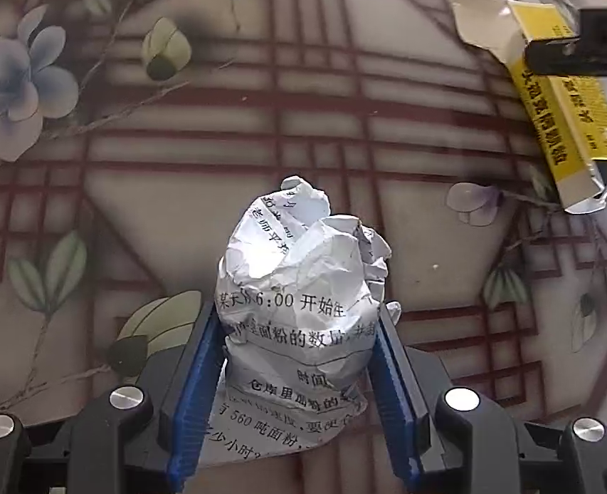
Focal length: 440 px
What's the depth of the spot at [553, 135] in this frame?
Approx. 210mm
The spot at [494, 70] vs the spot at [521, 270]: is the first one nearer the camera?
No
What's the depth of the spot at [15, 31] in this frame?
Approx. 177mm
Distance from the spot at [154, 422] to the spot at [553, 135]?
Approx. 234mm
